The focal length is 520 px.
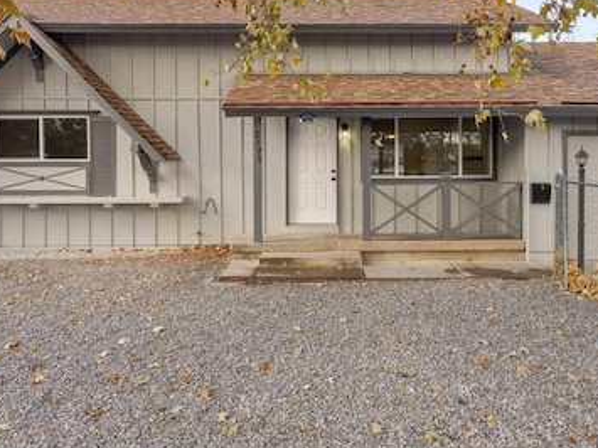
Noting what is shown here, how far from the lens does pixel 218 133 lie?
9.47m

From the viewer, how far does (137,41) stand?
30.8ft

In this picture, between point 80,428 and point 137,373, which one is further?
point 137,373

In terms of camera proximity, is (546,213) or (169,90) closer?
(546,213)

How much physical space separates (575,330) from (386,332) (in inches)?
70.8

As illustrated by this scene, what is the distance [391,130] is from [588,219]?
11.5 feet

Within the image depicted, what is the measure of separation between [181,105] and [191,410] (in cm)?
687

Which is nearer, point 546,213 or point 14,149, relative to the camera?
point 546,213

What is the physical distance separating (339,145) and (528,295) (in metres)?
4.33

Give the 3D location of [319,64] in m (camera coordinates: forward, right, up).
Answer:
(9.44, 0.38, 2.95)

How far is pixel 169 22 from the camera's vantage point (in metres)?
8.98

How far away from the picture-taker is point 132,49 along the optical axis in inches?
370

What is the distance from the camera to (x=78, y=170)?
9.31 metres

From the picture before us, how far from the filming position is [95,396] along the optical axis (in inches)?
154

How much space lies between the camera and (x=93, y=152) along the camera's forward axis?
926 centimetres

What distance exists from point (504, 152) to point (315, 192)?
3391 mm

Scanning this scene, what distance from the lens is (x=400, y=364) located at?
14.1 ft

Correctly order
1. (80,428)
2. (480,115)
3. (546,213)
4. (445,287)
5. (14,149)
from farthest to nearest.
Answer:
(14,149), (546,213), (445,287), (480,115), (80,428)

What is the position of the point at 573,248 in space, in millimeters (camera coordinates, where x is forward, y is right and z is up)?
(8059, 4314, -371)

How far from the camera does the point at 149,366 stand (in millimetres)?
4444

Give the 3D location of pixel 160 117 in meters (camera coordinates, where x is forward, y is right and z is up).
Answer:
(9.49, -2.49, 1.96)

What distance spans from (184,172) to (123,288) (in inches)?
122

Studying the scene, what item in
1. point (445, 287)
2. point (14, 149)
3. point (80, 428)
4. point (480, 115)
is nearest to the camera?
point (80, 428)
